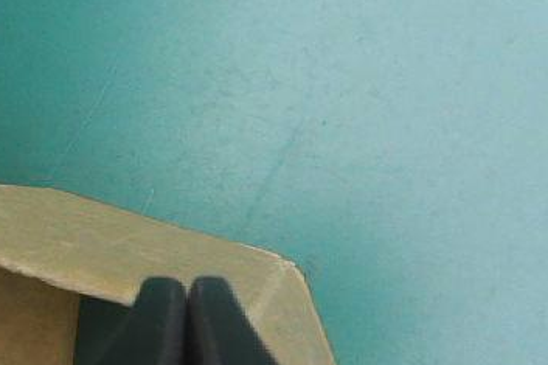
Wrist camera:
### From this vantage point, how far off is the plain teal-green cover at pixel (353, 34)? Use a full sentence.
The z-distance from the camera to the plain teal-green cover at pixel (353, 34) is 12.5 inches.

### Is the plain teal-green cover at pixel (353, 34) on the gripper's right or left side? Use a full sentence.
To grasp the plain teal-green cover at pixel (353, 34), the jaws have to slide right.

